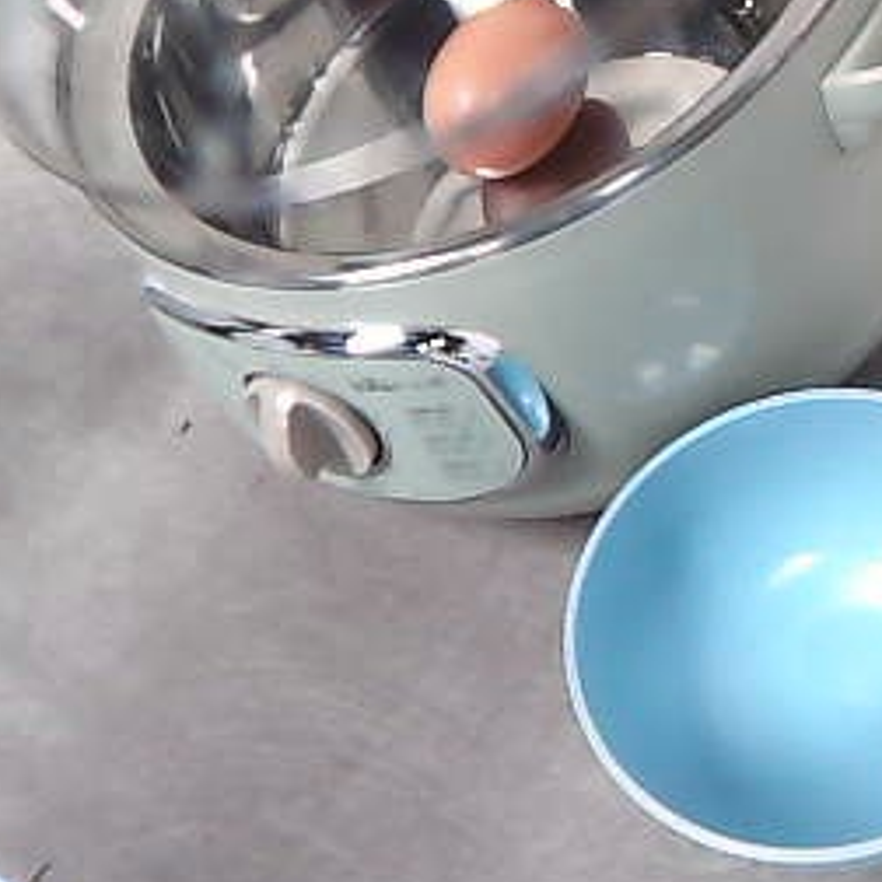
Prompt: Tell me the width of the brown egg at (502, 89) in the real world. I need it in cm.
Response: 5.4

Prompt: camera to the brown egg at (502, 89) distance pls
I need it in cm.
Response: 44.4

